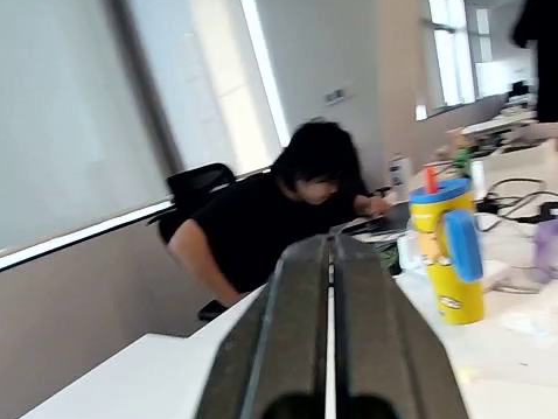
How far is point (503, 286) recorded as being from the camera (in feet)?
1.60

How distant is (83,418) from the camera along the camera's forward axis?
559 mm

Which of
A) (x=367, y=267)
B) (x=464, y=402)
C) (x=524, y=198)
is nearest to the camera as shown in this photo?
(x=464, y=402)

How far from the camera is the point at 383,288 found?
6.7 cm

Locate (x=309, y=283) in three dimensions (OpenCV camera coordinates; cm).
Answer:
(0.6, 1.5, 7.0)

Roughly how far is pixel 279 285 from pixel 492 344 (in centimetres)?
43.1

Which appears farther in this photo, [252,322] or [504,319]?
[504,319]

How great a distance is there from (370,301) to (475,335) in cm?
43.9

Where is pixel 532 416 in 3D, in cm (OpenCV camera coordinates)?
(22.8, 18.6, 28.3)

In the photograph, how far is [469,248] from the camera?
0.40 meters

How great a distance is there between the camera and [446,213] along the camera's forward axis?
0.42 m

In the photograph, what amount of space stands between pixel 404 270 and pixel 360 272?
636 mm

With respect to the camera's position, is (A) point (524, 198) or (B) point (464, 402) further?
(A) point (524, 198)

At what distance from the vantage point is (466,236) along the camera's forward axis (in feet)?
1.30

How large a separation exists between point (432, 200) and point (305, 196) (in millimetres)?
597

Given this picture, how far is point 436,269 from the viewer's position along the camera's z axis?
0.44m

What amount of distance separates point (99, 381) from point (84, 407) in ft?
0.25

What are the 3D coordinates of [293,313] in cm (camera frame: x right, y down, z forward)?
(0.3, 1.9, 6.4)

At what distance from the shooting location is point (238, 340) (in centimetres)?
6.4

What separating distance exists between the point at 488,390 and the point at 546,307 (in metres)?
0.16

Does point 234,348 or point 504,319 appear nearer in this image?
point 234,348

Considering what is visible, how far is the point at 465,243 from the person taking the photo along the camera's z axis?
0.40 meters

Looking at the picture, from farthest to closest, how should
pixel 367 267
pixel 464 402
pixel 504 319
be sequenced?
pixel 504 319, pixel 367 267, pixel 464 402
